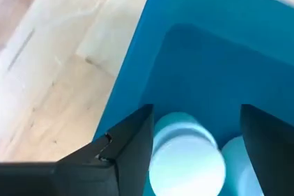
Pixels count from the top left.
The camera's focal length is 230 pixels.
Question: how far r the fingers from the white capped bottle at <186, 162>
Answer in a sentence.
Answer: The white capped bottle at <186, 162> is located 0.023 metres from the end effector's fingertips.

